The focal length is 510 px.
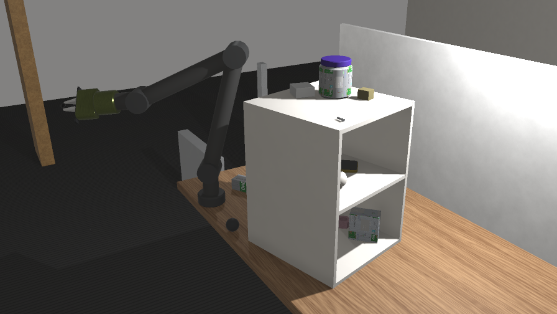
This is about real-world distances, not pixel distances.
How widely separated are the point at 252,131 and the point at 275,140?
8.4cm

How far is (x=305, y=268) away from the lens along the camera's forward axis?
51.21 inches

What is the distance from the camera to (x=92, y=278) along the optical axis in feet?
8.15

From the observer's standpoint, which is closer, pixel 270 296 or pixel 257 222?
pixel 257 222

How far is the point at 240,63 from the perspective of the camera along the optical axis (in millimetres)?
1447

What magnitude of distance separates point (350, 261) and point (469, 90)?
0.62m

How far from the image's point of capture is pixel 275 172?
4.193 ft

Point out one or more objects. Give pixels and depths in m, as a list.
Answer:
- jar (335, 77): 1.273 m
- block (302, 90): 1.308 m
- box (364, 225): 1.402 m
- ball (232, 224): 1.473 m

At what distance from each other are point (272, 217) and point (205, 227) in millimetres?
1650

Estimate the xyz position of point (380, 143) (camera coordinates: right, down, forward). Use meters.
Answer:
(0.276, -0.036, 1.383)

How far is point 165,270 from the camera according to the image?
8.350 feet

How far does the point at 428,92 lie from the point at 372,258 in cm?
60.3

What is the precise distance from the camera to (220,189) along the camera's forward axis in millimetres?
1675

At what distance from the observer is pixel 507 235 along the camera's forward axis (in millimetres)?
1486

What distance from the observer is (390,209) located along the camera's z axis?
142.4 cm

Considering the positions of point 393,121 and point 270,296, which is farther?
point 270,296

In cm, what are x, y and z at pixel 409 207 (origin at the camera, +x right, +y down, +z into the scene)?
(41.9, 15.9, 162.3)

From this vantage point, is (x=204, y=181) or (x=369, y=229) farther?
(x=204, y=181)
